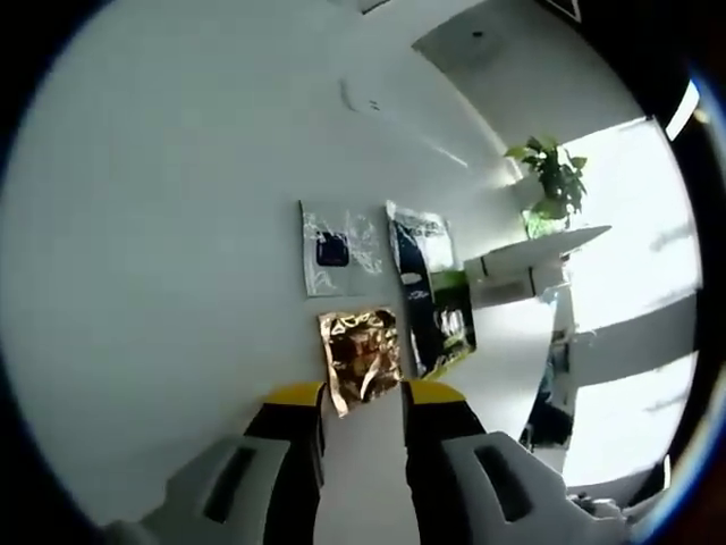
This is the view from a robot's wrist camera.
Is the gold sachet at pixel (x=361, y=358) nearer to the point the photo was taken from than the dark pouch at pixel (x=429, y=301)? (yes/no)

Yes.

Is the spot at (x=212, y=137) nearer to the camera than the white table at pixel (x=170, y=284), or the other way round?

The white table at pixel (x=170, y=284).

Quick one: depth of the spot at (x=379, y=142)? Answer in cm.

22.3 cm.

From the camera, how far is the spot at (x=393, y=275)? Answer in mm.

187 mm.

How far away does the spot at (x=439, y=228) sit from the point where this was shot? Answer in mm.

248 mm.

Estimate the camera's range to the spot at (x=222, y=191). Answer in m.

0.112 m.

